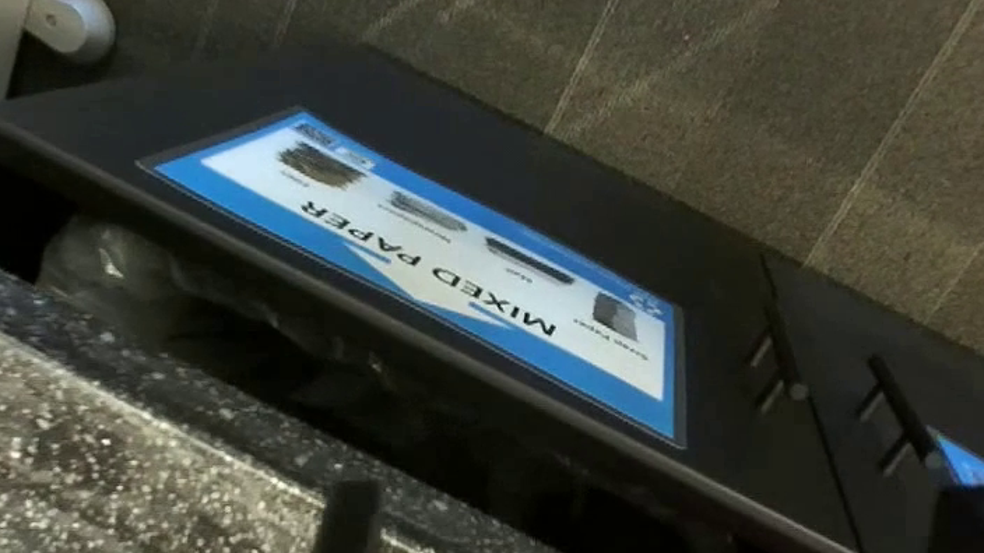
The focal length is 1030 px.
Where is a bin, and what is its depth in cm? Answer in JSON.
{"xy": [429, 278], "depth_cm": 52.0}
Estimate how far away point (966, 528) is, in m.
0.143
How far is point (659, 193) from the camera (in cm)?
104.2
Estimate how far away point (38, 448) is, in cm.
30.4
